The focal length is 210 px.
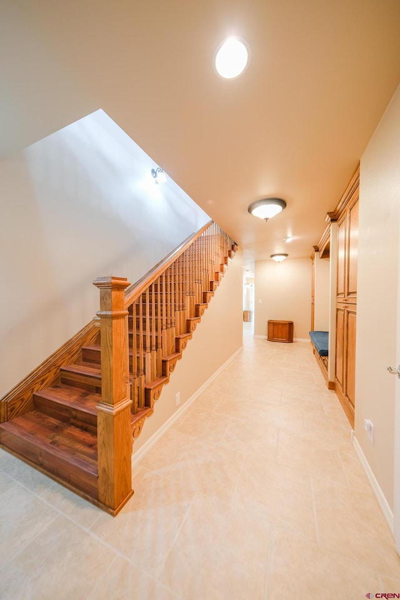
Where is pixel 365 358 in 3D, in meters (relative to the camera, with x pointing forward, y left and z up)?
(1.58, -1.27, -0.45)

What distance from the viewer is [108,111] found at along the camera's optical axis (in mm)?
1298

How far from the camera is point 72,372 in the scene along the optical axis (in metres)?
2.17

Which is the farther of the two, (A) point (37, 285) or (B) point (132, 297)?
(A) point (37, 285)

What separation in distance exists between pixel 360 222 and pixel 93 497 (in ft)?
9.39

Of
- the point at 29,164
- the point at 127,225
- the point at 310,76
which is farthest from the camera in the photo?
the point at 127,225

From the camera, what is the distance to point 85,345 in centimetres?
252

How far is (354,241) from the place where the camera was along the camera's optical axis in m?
2.06

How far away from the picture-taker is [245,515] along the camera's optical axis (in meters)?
1.25

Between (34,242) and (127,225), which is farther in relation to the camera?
(127,225)

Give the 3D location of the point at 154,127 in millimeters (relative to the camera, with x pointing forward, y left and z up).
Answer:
(1438, 321, 1207)

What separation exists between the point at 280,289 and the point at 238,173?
16.3ft

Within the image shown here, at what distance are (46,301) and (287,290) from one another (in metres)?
5.98

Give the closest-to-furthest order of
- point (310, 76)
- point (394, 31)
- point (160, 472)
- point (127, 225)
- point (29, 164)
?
point (394, 31) < point (310, 76) < point (160, 472) < point (29, 164) < point (127, 225)

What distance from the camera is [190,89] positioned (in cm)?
117

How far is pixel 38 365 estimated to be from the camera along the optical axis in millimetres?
2115

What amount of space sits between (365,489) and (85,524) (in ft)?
5.99

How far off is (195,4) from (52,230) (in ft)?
7.02

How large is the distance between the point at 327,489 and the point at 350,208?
253 centimetres

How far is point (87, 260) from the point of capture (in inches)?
101

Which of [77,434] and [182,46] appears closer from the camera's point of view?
[182,46]

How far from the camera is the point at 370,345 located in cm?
149

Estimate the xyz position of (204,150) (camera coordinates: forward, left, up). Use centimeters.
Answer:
(166, -4, 121)
